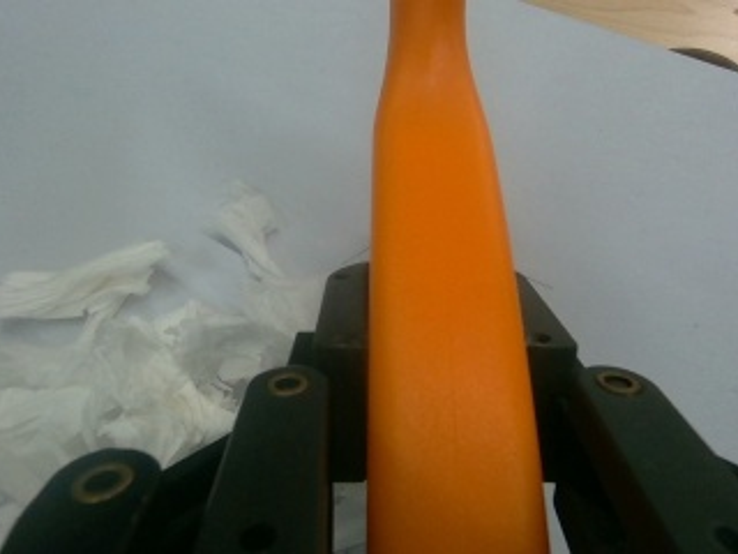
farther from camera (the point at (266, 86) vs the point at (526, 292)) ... the point at (266, 86)
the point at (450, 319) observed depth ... 7.7 cm
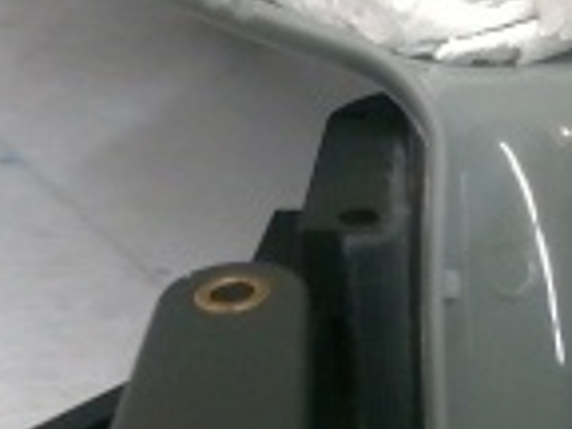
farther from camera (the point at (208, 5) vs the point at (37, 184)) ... the point at (37, 184)
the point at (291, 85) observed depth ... 15.7 cm
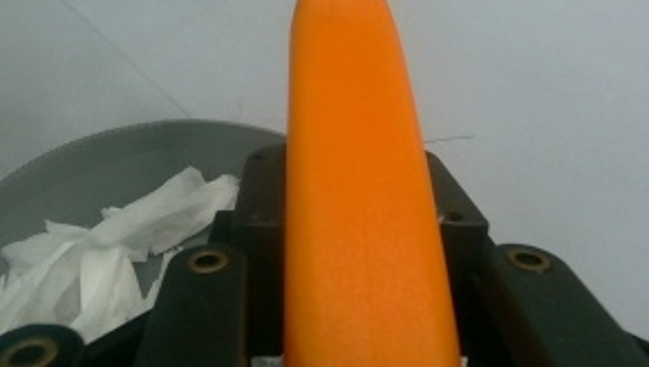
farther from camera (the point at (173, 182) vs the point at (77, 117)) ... the point at (77, 117)
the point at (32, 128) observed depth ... 26.0 cm
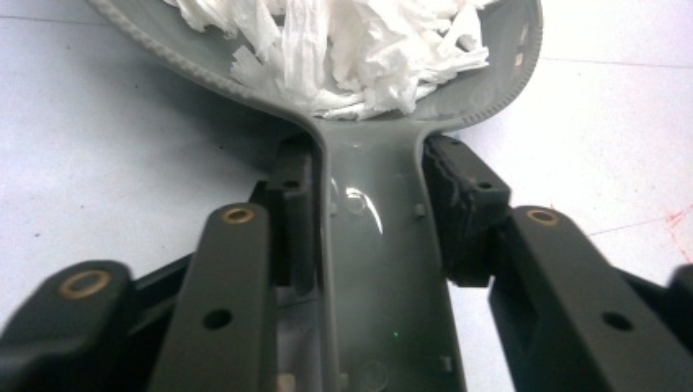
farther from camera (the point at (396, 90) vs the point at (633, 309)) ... the point at (396, 90)
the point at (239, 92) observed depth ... 8.8 cm
